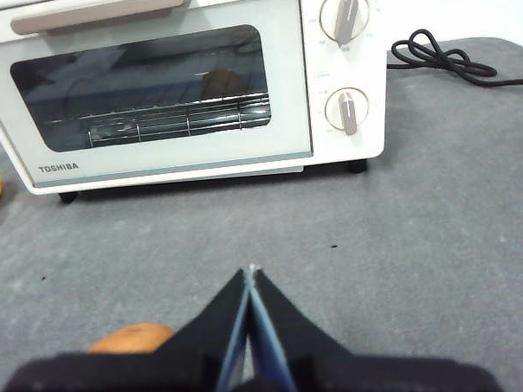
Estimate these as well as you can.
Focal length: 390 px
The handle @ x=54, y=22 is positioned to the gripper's left.
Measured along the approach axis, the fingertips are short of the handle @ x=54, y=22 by 19.8 centimeters.
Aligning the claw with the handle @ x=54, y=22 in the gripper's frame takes 14.4 centimeters left and 9.2 centimeters up.
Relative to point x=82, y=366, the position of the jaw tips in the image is higher.
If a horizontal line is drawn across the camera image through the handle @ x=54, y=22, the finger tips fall below it.
